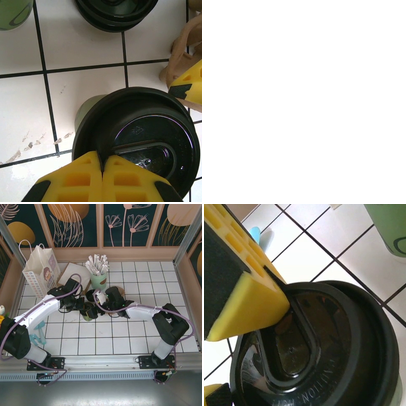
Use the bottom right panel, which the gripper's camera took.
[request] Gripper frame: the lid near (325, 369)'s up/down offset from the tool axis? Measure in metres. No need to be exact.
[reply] up: 0.02
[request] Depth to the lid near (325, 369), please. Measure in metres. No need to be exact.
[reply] 0.08
